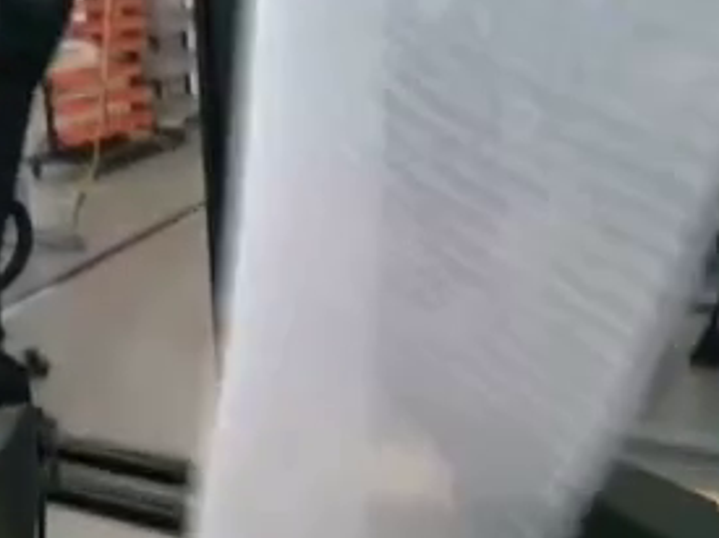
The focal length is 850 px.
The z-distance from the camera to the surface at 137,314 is 277.1 centimetres.
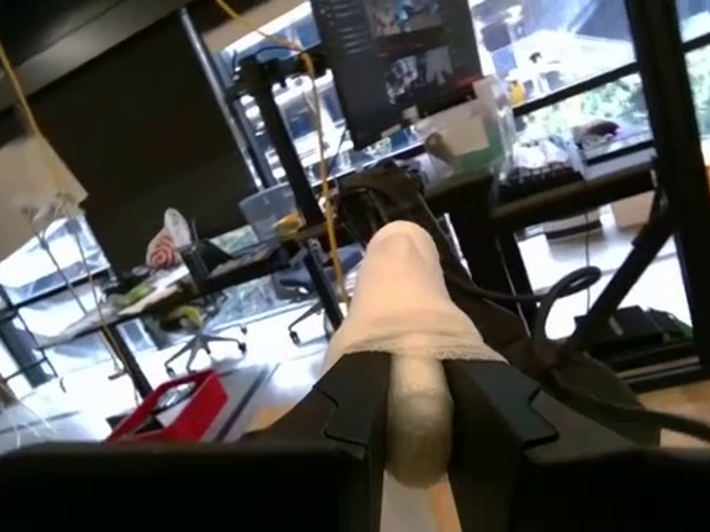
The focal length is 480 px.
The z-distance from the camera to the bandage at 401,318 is 10.0 centimetres.
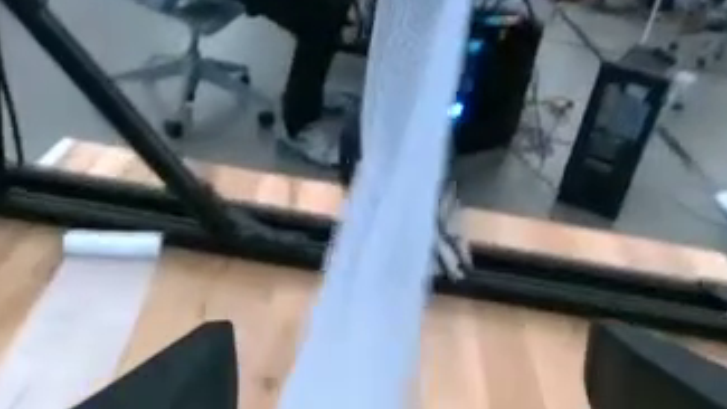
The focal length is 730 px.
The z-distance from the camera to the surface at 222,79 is 279.8 centimetres.
